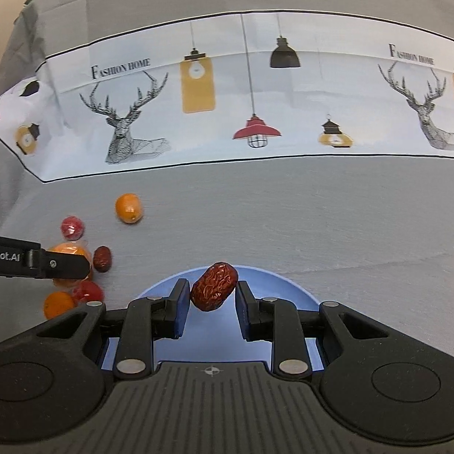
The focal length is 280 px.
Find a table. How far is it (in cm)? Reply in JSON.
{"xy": [326, 214], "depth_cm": 31.3}
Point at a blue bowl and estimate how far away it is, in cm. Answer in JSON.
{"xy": [289, 288], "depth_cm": 22.6}
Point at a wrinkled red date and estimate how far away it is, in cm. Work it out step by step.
Position in the image: (214, 286)
Opposite edges: (196, 306), (233, 267)
Size in the image = √((233 - 196)² + (306 - 267)²) = 54 px
Actual size ≈ 3.0 cm
Depth = focal length · actual size / size in the image = 280 · 3.0 / 54 = 15.6 cm
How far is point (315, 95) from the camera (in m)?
0.439
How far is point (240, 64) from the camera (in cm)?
44.5
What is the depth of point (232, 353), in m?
0.210
